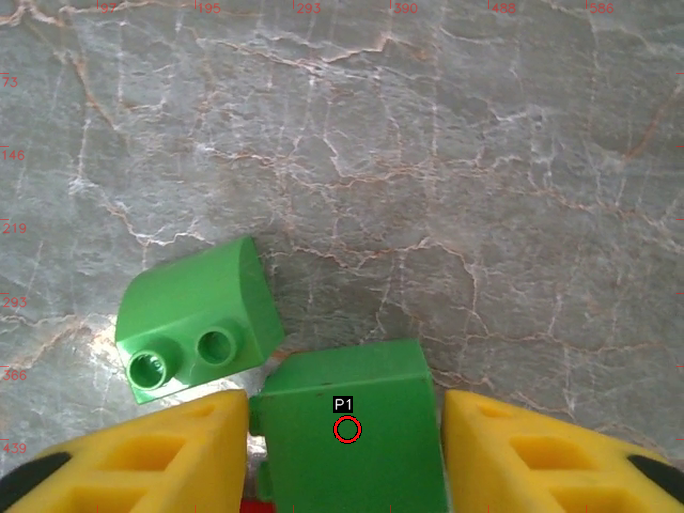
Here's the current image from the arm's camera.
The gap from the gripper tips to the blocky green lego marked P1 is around 5 millimeters.
